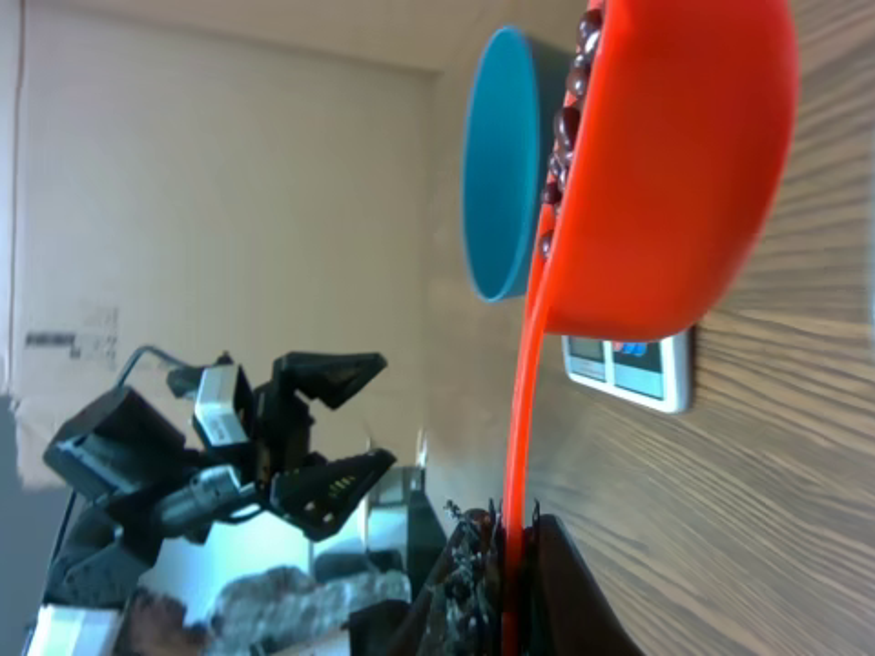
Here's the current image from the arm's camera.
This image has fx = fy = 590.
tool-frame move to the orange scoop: 0.014 m to the right, 0.042 m up and 0.019 m forward
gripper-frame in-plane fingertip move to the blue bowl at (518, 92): 0.009 m to the left and 0.048 m up
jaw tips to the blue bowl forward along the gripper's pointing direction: 0.375 m
